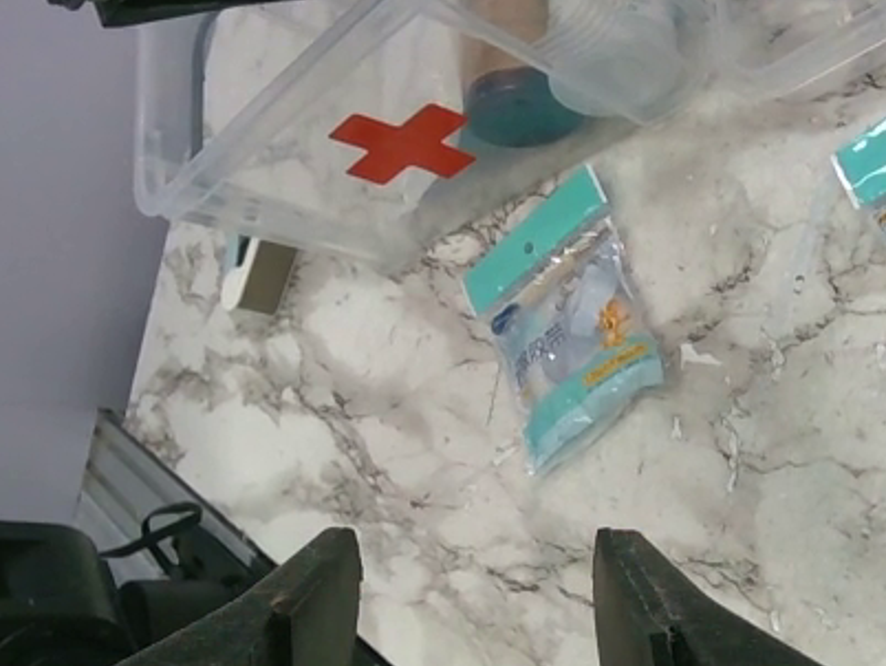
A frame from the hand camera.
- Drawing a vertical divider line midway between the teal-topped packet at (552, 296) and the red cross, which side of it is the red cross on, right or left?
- left
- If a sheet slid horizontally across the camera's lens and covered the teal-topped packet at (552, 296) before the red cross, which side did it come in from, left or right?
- right
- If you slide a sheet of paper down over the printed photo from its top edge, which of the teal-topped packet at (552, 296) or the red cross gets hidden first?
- the red cross
